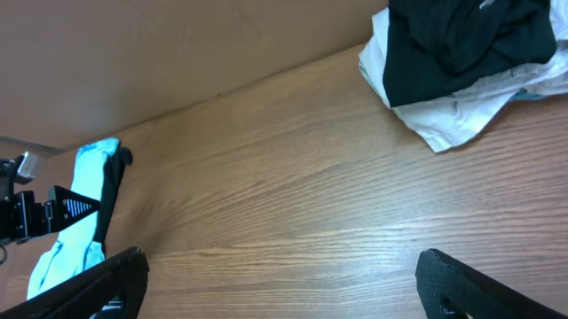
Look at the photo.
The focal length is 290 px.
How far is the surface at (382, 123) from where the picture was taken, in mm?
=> It's roughly 528mm from the lens.
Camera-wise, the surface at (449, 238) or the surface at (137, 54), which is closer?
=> I'd say the surface at (449, 238).
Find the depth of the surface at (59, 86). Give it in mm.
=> It's roughly 625mm from the lens.
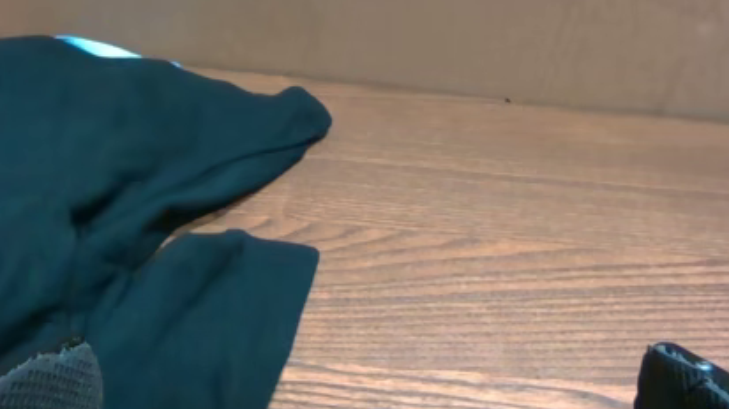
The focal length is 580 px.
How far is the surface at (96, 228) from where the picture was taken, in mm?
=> It's roughly 341mm from the lens.
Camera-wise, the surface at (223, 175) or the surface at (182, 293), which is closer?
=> I'd say the surface at (182, 293).
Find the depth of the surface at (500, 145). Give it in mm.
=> It's roughly 534mm from the lens.
